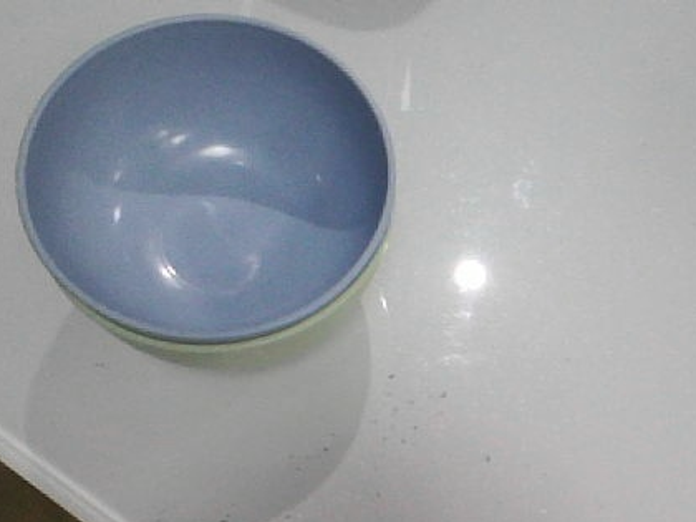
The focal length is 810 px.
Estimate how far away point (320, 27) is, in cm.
43.4
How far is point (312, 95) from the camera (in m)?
0.332
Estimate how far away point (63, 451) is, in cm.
32.9
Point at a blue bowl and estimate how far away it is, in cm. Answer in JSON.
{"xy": [206, 166], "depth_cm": 35.5}
